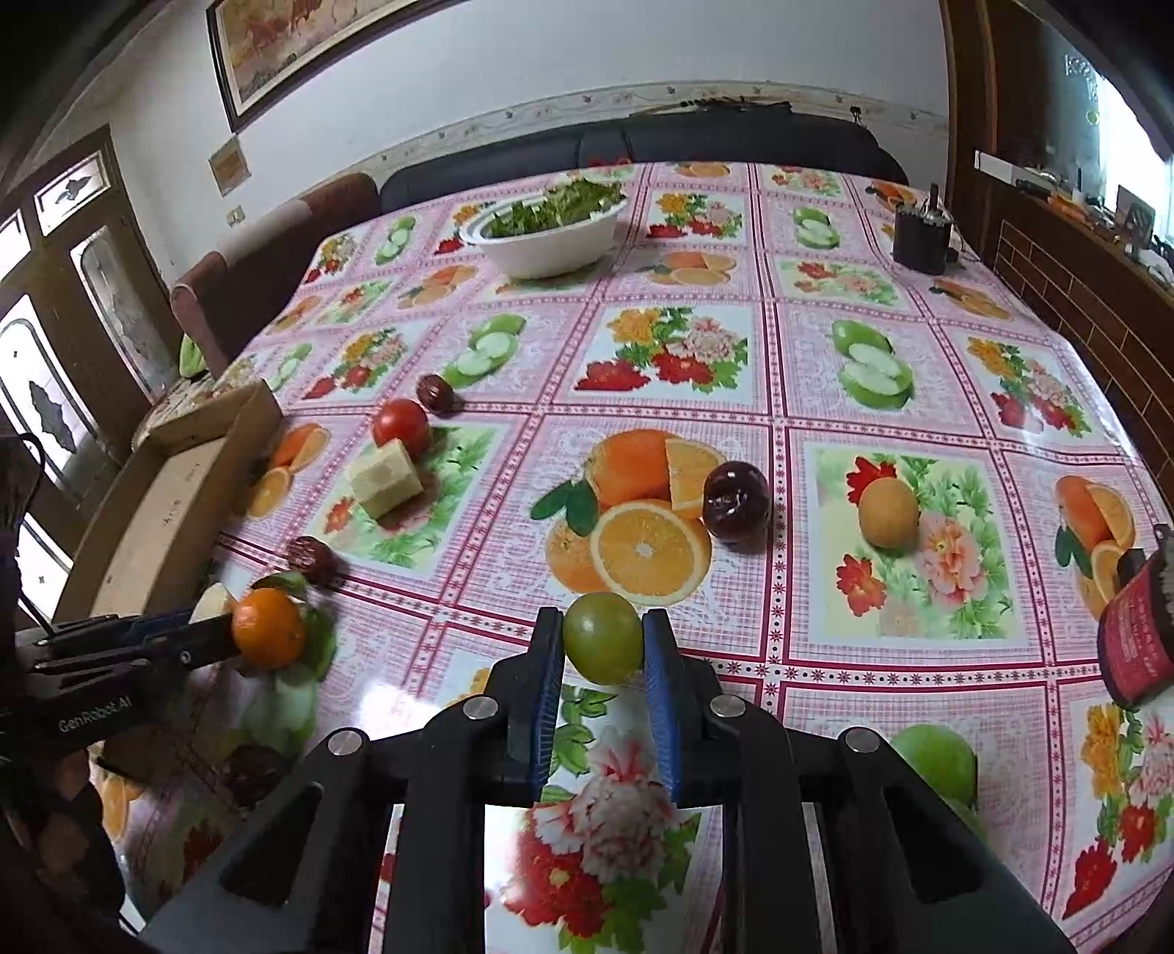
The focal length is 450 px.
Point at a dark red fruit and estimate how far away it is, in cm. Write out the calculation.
Location: (735, 503)
Edge pixels: (725, 545), (746, 462)
Size in pixels = √((746 - 725)² + (545 - 462)²) = 86 px
Real size ≈ 3.1 cm
Distance = focal length · real size / size in pixels = 450 · 3.1 / 86 = 16.2 cm
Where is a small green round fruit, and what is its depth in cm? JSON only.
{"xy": [604, 643], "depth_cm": 11.3}
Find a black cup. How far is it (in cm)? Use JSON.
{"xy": [921, 238], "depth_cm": 27.2}
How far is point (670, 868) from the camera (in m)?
0.097
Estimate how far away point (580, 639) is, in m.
0.114
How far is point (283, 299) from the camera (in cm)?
114.9
